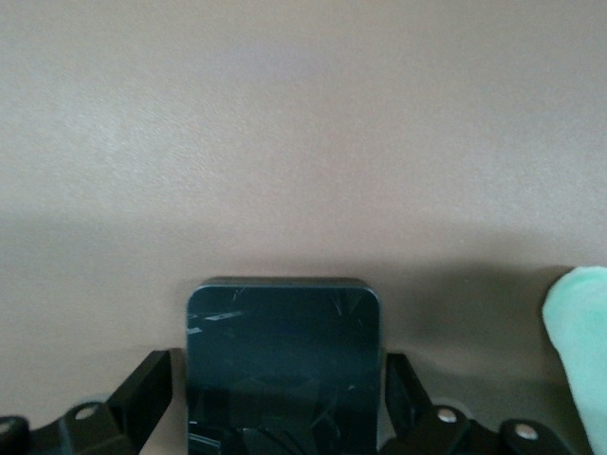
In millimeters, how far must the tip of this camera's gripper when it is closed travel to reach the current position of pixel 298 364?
31

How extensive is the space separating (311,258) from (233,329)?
41 millimetres

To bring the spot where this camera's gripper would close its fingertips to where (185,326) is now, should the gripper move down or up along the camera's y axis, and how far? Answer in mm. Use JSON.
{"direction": "up", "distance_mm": 23}

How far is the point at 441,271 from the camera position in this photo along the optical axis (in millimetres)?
150

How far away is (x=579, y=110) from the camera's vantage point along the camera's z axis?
0.487 ft

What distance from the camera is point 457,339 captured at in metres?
0.151

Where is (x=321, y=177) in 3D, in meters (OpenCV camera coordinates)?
(0.006, -0.021, 0.148)

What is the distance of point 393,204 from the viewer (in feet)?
0.487

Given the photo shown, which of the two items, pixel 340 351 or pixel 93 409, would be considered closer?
pixel 93 409

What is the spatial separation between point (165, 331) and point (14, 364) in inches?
2.48

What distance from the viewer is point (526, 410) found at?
15.2cm

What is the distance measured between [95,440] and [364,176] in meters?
0.122

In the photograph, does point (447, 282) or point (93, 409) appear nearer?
point (93, 409)

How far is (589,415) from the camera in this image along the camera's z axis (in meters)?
0.123

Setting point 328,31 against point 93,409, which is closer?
point 93,409

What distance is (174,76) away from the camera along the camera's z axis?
0.478ft

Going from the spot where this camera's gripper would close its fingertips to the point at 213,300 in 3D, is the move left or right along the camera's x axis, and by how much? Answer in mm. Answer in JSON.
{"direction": "left", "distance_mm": 23}

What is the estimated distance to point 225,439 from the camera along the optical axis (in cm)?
13.5

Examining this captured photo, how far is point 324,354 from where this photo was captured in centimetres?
13.5

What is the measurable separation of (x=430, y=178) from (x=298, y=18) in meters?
0.083

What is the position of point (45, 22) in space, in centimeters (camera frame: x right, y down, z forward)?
(-10.3, -8.2, 14.4)

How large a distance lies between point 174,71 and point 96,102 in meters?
0.034

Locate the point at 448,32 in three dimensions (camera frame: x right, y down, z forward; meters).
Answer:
(0.057, -0.079, 0.147)

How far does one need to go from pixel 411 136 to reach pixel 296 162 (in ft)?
0.156

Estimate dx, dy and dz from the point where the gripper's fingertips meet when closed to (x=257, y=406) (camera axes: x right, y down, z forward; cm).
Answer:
(-0.7, 0.6, -2.9)
